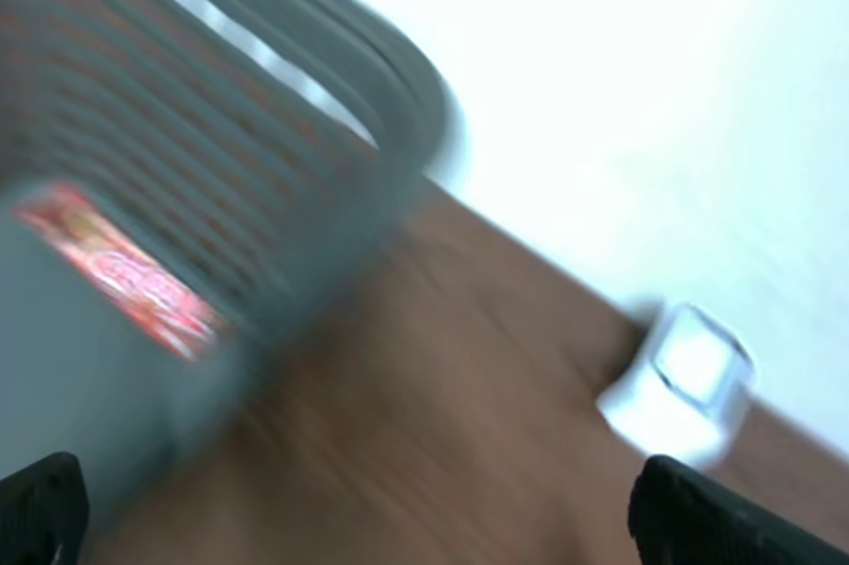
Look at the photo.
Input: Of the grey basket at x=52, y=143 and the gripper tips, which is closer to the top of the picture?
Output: The grey basket at x=52, y=143.
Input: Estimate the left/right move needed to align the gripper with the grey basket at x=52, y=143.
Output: Left 22.1 cm.
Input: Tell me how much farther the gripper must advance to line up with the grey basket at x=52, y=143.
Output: About 34.6 cm.
